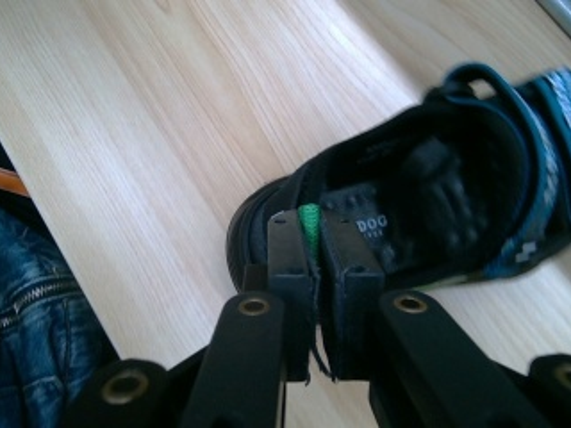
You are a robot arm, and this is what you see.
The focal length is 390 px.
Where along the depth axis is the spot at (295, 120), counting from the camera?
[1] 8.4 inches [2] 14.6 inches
1
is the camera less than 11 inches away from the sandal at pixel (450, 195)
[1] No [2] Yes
2
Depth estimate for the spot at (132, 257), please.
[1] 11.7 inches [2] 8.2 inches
2
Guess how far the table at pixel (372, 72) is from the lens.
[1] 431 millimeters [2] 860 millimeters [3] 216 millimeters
3
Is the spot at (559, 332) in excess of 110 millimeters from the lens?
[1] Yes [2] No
1
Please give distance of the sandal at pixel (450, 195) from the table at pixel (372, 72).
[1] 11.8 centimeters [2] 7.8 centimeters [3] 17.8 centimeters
1
